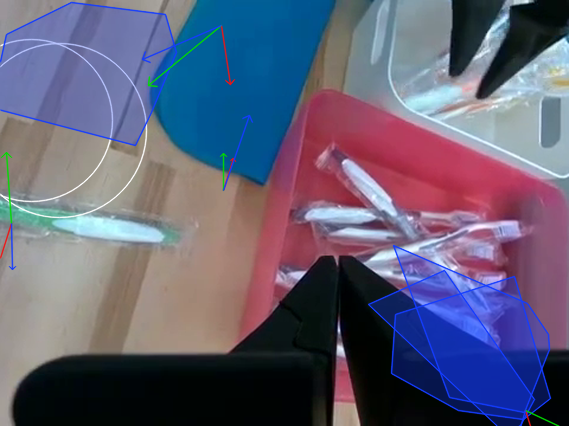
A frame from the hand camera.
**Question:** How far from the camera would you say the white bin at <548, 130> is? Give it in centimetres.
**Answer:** Along the camera's viewing axis, the white bin at <548, 130> is 33.8 centimetres out.

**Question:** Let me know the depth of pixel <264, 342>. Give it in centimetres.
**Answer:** In camera coordinates, pixel <264, 342> has a depth of 6.2 centimetres.

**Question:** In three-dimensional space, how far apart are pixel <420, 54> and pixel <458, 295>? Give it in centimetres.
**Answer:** Pixel <420, 54> and pixel <458, 295> are 22.9 centimetres apart.

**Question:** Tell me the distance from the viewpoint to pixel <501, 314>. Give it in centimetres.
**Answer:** The range from the camera to pixel <501, 314> is 33.2 centimetres.

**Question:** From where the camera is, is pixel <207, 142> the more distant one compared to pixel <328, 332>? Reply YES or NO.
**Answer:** YES

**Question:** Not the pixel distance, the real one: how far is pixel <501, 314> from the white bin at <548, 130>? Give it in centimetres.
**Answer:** Measured in 3D, the distance from pixel <501, 314> to the white bin at <548, 130> is 17.3 centimetres.

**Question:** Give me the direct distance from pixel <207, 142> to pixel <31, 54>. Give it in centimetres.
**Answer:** Taking depth into account, pixel <207, 142> and pixel <31, 54> are 11.8 centimetres apart.

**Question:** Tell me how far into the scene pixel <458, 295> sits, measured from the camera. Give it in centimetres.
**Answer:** The camera sees pixel <458, 295> at a depth of 30.6 centimetres.

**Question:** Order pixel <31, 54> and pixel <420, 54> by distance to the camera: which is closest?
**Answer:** Of pixel <31, 54> and pixel <420, 54>, nearest the camera position is pixel <31, 54>.

